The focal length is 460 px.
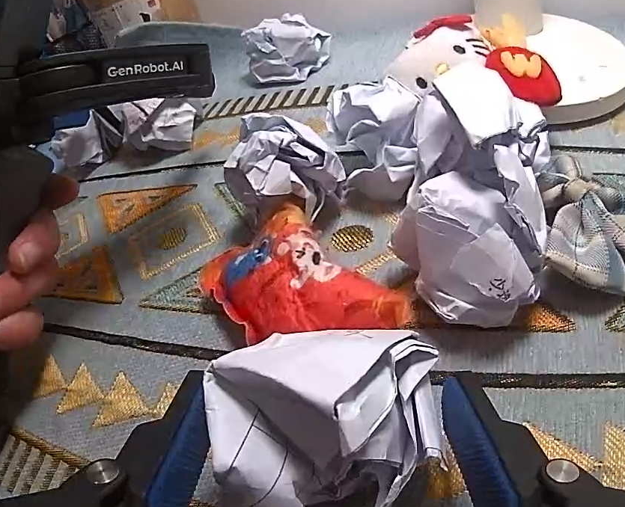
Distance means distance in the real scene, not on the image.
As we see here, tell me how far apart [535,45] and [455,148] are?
6.78 inches

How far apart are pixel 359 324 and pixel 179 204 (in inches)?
6.03

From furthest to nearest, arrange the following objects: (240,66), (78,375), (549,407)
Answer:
1. (240,66)
2. (78,375)
3. (549,407)

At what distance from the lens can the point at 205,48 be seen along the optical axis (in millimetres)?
181

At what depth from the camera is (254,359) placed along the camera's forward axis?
0.351ft

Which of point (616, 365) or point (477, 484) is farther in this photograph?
point (616, 365)

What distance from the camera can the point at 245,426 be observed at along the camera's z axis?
10.1 cm

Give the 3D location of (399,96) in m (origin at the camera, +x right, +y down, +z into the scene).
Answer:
(0.037, -0.068, 0.191)

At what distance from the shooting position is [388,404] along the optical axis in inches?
3.94

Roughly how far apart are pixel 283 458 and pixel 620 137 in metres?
0.224

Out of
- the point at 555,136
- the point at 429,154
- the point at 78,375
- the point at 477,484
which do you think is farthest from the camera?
the point at 555,136

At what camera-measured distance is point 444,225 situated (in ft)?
0.437

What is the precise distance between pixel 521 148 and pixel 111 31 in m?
0.343

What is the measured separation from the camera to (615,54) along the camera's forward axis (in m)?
0.227

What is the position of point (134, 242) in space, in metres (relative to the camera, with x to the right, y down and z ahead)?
(-0.098, -0.006, 0.241)

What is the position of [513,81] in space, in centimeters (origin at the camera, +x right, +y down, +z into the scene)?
(8.8, -7.6, 18.1)

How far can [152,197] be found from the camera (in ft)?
0.880

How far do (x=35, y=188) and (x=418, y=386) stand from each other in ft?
0.528

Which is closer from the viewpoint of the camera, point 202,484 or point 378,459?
point 378,459

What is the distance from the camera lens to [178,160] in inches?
11.46

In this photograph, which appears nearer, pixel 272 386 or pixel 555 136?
pixel 272 386

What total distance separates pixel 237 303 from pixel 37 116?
10.2 centimetres

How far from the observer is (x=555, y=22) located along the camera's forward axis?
27.2 cm
